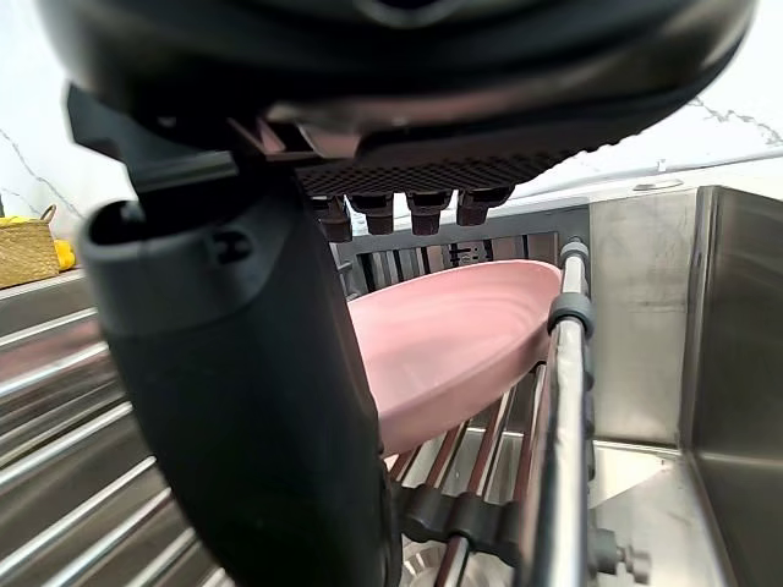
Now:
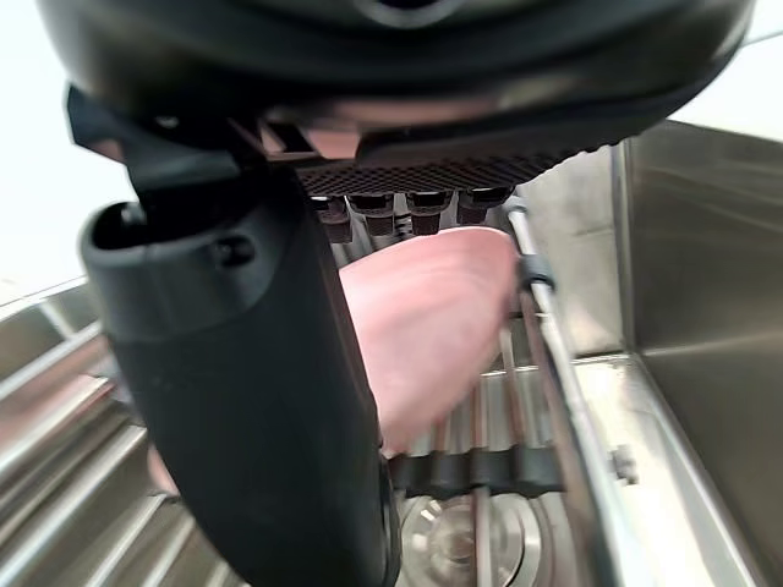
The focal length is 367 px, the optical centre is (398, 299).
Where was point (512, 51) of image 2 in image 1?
on the gripper
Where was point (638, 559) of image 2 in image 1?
out of view
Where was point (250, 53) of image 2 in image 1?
on the gripper
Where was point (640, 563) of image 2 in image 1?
out of view
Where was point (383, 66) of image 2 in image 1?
on the gripper
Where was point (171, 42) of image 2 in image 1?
on the gripper
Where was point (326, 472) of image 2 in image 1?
on the gripper
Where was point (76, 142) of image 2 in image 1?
on the gripper
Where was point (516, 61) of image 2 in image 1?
on the gripper
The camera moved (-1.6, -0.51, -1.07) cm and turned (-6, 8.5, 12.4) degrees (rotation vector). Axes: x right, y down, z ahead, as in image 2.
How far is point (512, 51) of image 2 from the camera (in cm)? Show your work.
Same point in image 1: it moves with the camera, so can't triangulate
Depth ≈ 4.2 cm
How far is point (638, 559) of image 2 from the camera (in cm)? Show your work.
Same point in image 1: out of view, so can't triangulate
Depth ≈ 7.7 cm
